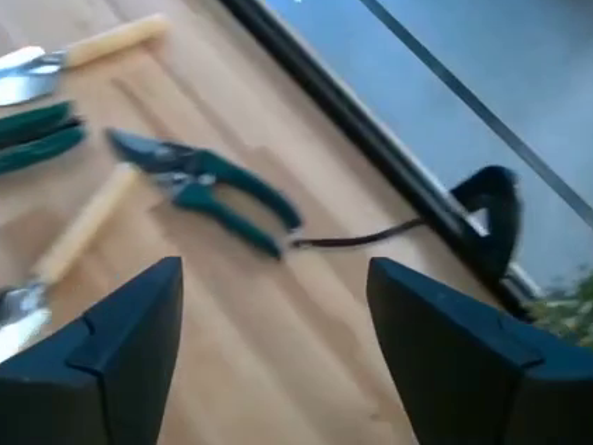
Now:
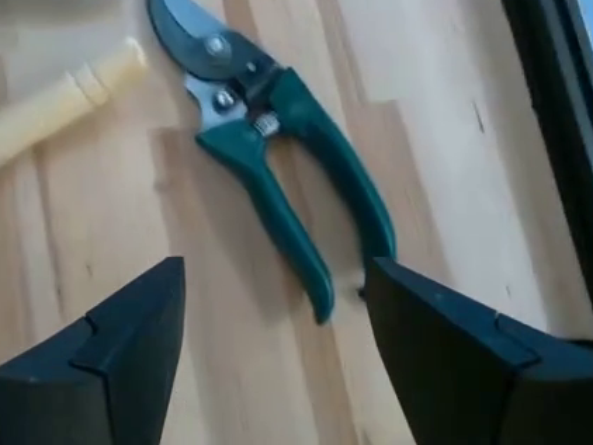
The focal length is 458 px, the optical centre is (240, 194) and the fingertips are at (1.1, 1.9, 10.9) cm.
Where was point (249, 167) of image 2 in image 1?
[208, 204]
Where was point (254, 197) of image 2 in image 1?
[217, 218]
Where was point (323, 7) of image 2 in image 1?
[206, 115]
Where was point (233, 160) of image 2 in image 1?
[198, 204]
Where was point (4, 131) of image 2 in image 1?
[74, 236]
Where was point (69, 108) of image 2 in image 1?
[101, 214]
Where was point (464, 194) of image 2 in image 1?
[320, 176]
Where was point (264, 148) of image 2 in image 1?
[211, 191]
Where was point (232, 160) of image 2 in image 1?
[197, 205]
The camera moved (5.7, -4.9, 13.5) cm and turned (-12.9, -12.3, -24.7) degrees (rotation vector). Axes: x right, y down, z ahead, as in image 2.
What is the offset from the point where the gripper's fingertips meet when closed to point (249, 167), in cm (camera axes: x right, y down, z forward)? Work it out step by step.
In image 1: (208, 204)
Lens distortion: small
With the camera's turn undone = (208, 204) rotated by (12.9, 12.3, 24.7) degrees = (326, 109)
Disparity in x = 326 - 249 = 77 px
Pixels from centre = 326 - 240 = 86 px
Depth = (focal length * move right - pixels from centre * move ahead) / disparity = (458 * 5.7 - 86 * 13.5) / 77 = (2610.6 - 1161) / 77 = 1449.6 / 77 = 18.8 cm
Right of the camera = (x - centre x) * depth / focal length = (249 - 240) * 18.8 / 458 = 0.4 cm
Down from the camera = (y - centre y) * depth / focal length = (167 - 194) * 18.8 / 458 = -1.1 cm
From the fingertips = (right, down, depth) - fingertips = (0.4, -1.1, 18.8) - (1.1, 1.9, 10.9) = (-0.7, -3.0, 7.9) cm
Between the fingers? no
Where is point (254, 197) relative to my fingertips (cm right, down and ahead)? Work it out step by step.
In image 1: (217, 218)
Lens distortion: small
With the camera's turn undone = (217, 218) rotated by (12.9, 12.3, 24.7) degrees = (328, 126)
Disparity in x = 328 - 254 = 74 px
Pixels from centre = 328 - 240 = 88 px
Depth = (focal length * move right - pixels from centre * move ahead) / disparity = (458 * 5.7 - 88 * 13.5) / 74 = (2610.6 - 1188) / 74 = 1422.6 / 74 = 19.2 cm
Right of the camera = (x - centre x) * depth / focal length = (254 - 240) * 19.2 / 458 = 0.6 cm
Down from the camera = (y - centre y) * depth / focal length = (197 - 194) * 19.2 / 458 = 0.1 cm
From the fingertips = (right, down, depth) - fingertips = (0.6, 0.1, 19.2) - (1.1, 1.9, 10.9) = (-0.5, -1.8, 8.3) cm
Between the fingers? no
